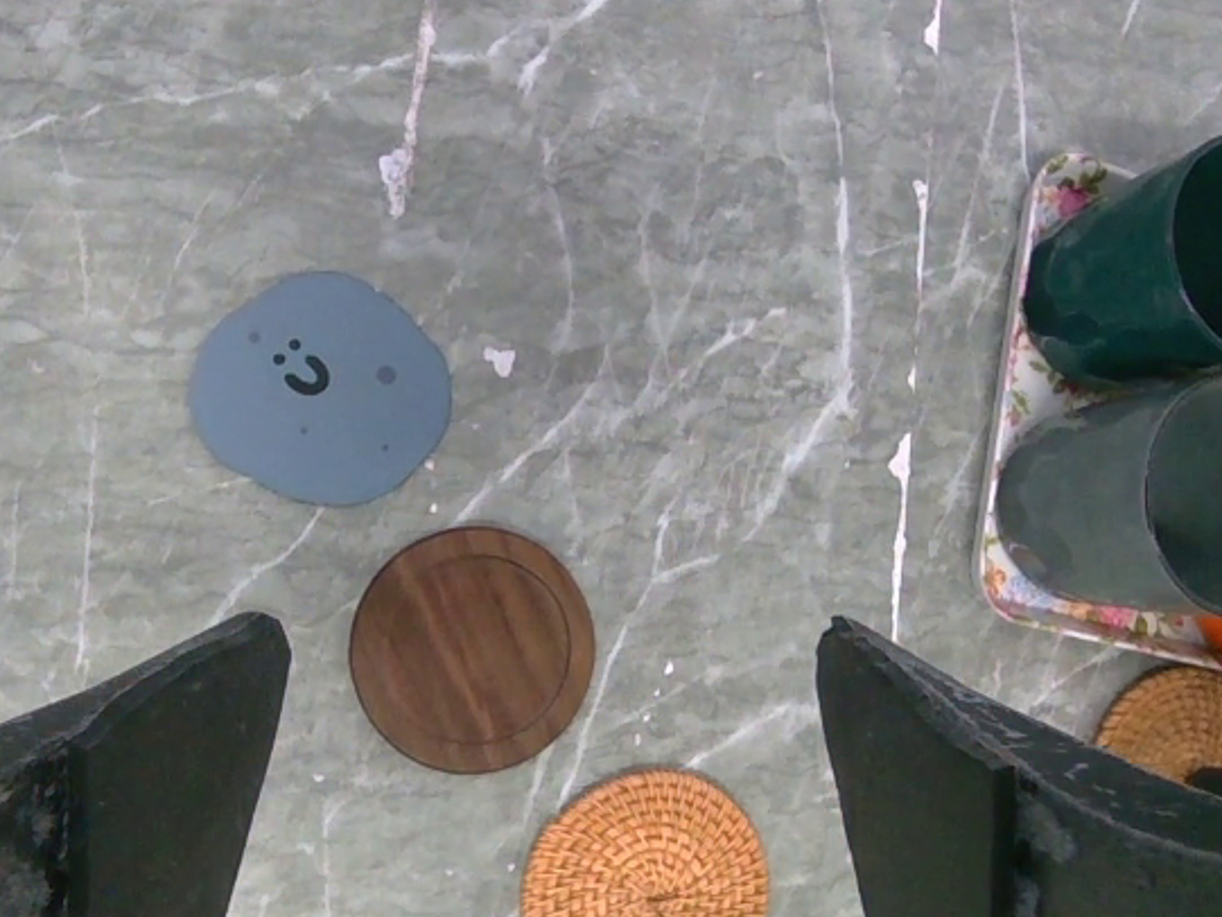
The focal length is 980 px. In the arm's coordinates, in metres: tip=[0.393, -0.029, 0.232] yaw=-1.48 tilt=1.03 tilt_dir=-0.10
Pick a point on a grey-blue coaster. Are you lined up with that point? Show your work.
Grey-blue coaster: pixel (319, 391)
Going straight down, the gripper lands at: (395, 626)
Offset right in the picture ≈ -0.031 m
Offset up in the picture ≈ 0.083 m
Picture right, in the arm's axes = (cos(yaw), sin(yaw)) = (cos(-1.48), sin(-1.48)) = (0.091, -0.996)
Picture up, in the arm's axes = (-sin(yaw), cos(yaw)) = (0.996, 0.091)
Move = offset right × picture right + offset up × picture up = -0.031 × (0.091, -0.996) + 0.083 × (0.996, 0.091) = (0.080, 0.038) m
Target = tip + move = (0.393, -0.029) + (0.080, 0.038) = (0.473, 0.009) m
Length of the move = √(0.080² + 0.038²) = 0.089 m
Lined up (within 0.02 m)? 0.089 ≥ 0.02, so no
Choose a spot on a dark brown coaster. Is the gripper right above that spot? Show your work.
Dark brown coaster: pixel (470, 649)
Going straight down, the gripper lands at: (395, 626)
Offset right in the picture ≈ 0.027 m
Offset up in the picture ≈ -0.009 m
Picture right, in the arm's axes = (cos(yaw), sin(yaw)) = (cos(-1.48), sin(-1.48)) = (0.091, -0.996)
Picture up, in the arm's axes = (-sin(yaw), cos(yaw)) = (0.996, 0.091)
Move = offset right × picture right + offset up × picture up = 0.027 × (0.091, -0.996) + (-0.009) × (0.996, 0.091) = (-0.007, -0.028) m
Target = tip + move = (0.393, -0.029) + (-0.007, -0.028) = (0.386, -0.057) m
Length of the move = √((-0.007)² + (-0.028)²) = 0.029 m
Lined up (within 0.02 m)? 0.029 ≥ 0.02, so no
